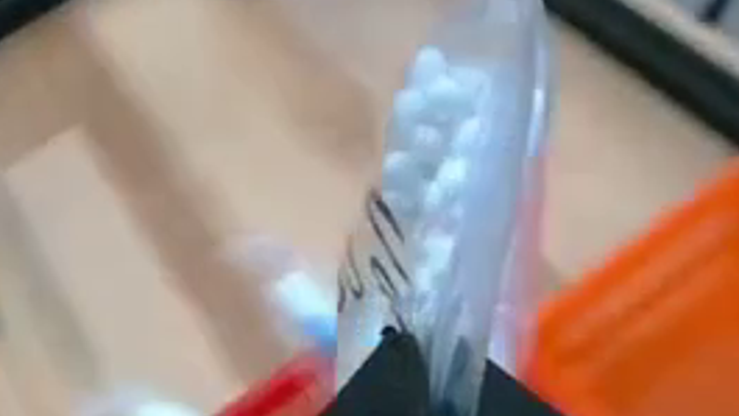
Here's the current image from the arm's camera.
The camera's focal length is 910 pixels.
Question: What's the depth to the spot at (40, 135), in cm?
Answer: 48.4

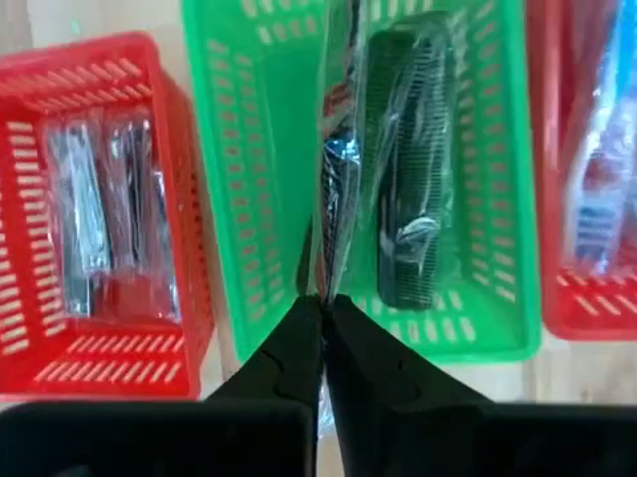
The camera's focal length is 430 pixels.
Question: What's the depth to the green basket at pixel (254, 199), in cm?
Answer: 19.3

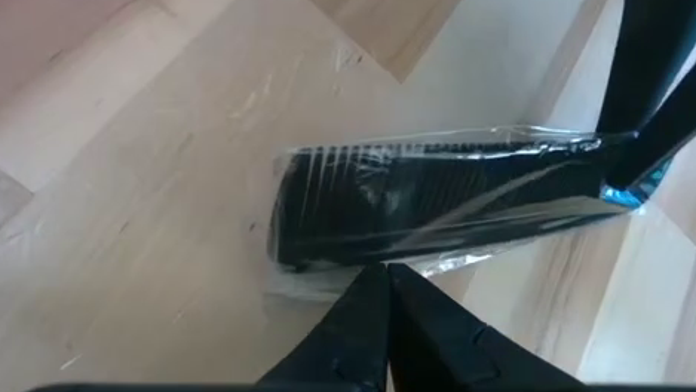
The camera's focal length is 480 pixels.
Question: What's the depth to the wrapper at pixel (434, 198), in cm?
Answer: 11.0

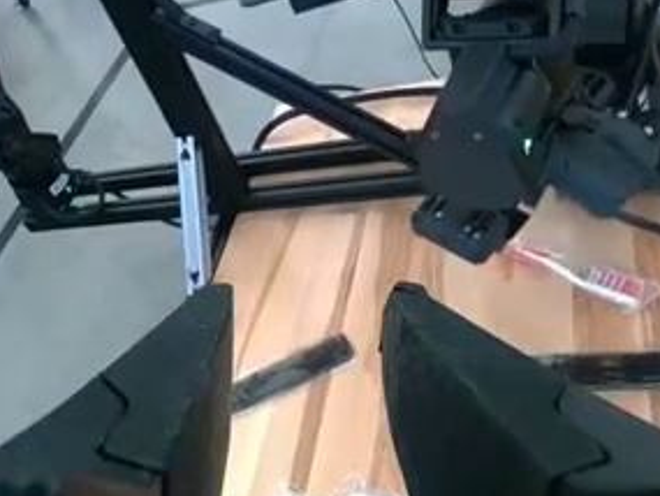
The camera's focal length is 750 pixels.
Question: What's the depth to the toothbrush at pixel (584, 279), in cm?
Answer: 59.7

